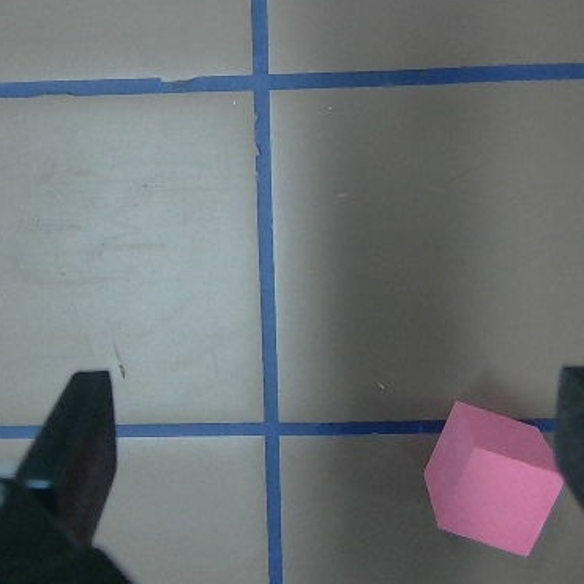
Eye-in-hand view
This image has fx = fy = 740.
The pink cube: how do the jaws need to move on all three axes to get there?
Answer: 112 millimetres right; 185 millimetres down; 255 millimetres forward.
